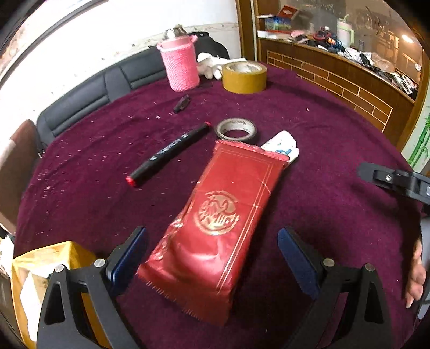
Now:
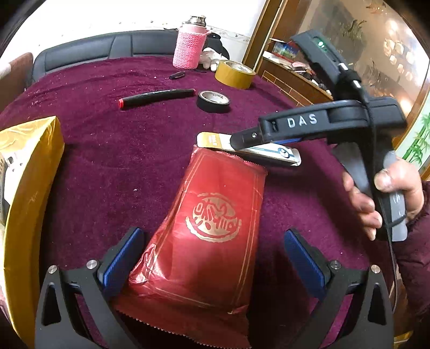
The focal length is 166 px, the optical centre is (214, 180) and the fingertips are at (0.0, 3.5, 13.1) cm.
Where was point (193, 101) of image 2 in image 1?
[212, 139]
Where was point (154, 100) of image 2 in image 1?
[168, 159]
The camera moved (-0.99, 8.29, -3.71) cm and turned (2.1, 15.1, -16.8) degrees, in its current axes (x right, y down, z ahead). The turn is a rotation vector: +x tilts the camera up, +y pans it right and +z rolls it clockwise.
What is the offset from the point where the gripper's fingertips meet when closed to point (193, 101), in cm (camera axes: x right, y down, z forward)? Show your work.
In image 1: (212, 139)
Lens distortion: too large to triangulate
Estimated depth ≈ 26.5 cm
Right of the camera ≈ -3.6 cm
Down from the camera ≈ -14.0 cm
Offset = (right, down, depth) - fingertips = (-3.6, -14.0, 26.5) - (0.0, 3.5, 13.1) = (-3.6, -17.5, 13.4) cm
Between the fingers? no
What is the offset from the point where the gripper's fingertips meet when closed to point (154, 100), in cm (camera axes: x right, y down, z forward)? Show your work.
In image 1: (168, 159)
Lens distortion: too large to triangulate
Estimated depth ≈ 23.0 cm
Right of the camera ≈ -9.5 cm
Down from the camera ≈ -12.8 cm
Offset = (right, down, depth) - fingertips = (-9.5, -12.8, 23.0) - (0.0, 3.5, 13.1) = (-9.5, -16.3, 9.9) cm
Between the fingers? no
